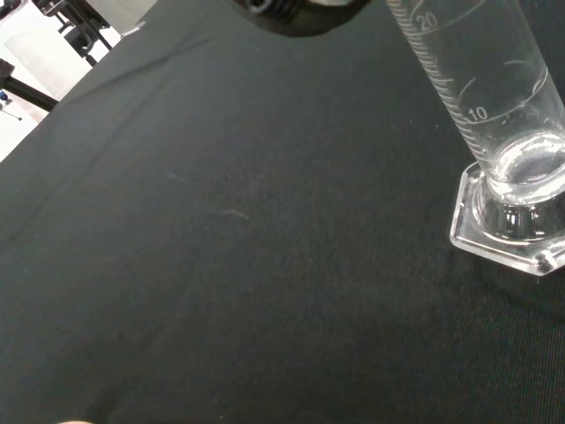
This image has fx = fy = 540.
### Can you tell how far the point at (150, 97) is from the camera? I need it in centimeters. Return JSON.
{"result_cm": 51.2}

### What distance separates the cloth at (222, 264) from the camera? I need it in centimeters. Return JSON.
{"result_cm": 25.4}

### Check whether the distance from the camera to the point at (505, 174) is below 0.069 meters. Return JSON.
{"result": false}

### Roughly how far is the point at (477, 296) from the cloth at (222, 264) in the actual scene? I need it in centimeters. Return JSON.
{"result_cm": 12.4}

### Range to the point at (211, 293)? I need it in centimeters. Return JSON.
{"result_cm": 24.3}

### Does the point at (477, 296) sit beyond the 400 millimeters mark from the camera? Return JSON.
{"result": false}

